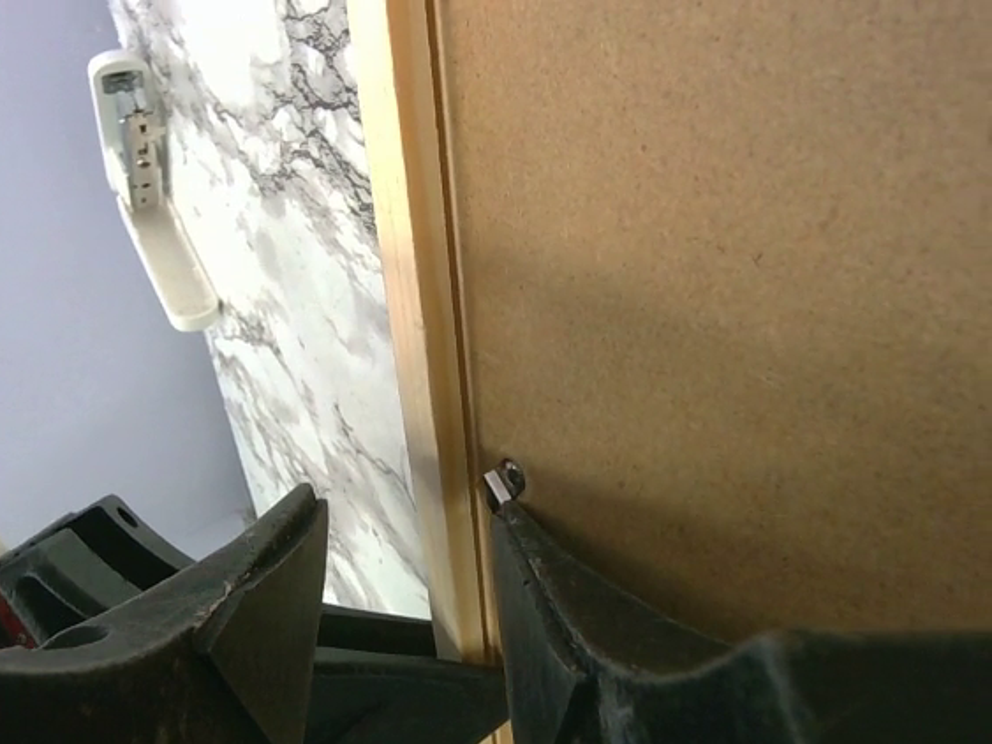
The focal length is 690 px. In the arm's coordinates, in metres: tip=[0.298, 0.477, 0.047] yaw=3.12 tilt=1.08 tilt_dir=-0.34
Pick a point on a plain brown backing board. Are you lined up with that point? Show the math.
Plain brown backing board: pixel (723, 203)
Spot straight below the gripper: (451, 502)
Offset right in the picture ≈ 0.050 m
Offset up in the picture ≈ 0.076 m
Picture right, in the arm's axes = (cos(yaw), sin(yaw)) = (cos(3.12), sin(3.12)) = (-1.000, 0.022)
Picture up, in the arm's axes = (-sin(yaw), cos(yaw)) = (-0.022, -1.000)
Move = offset right · picture right + offset up · picture up = 0.050 · (-1.000, 0.022) + 0.076 · (-0.022, -1.000) = (-0.052, -0.075) m
New position = tip + move = (0.298, 0.477) + (-0.052, -0.075) = (0.246, 0.402) m
Distance to move = √((-0.052)² + (-0.075)²) = 0.091 m
Lined up (within 0.02 m)? 0.091 ≥ 0.02, so no
